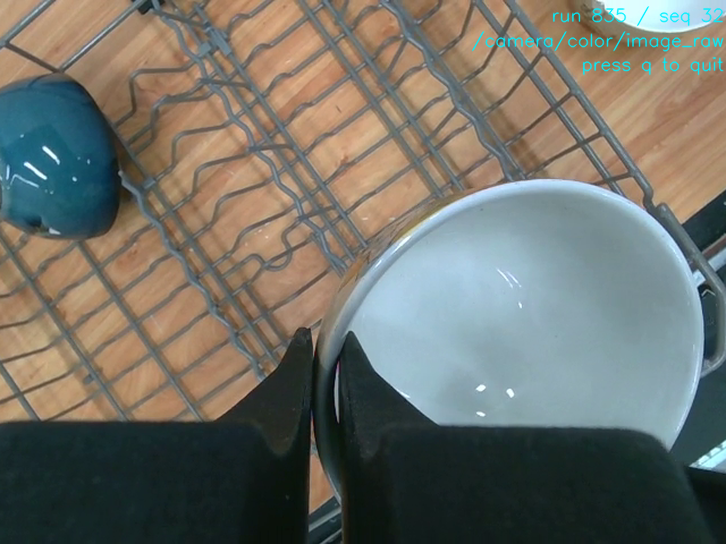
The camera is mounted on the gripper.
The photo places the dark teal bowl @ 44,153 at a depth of 304 mm.
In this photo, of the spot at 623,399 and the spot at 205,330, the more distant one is the spot at 205,330.
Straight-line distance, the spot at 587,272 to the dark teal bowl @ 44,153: 323 mm.
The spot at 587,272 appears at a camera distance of 159 mm.
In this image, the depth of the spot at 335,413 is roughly 83 mm.
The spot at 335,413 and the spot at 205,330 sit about 350 mm from each other.
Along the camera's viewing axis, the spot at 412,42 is 381 mm out.
